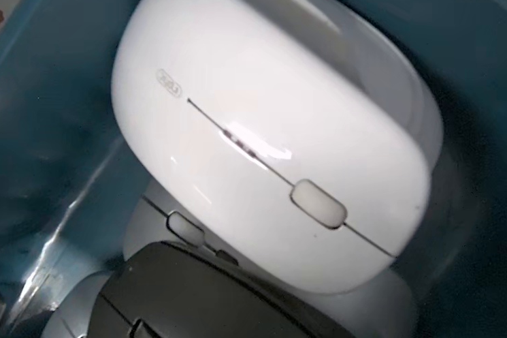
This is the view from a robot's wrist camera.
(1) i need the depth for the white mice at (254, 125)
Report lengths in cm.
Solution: That's 12.6 centimetres.
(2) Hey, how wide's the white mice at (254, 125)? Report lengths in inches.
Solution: roughly 3.9 inches
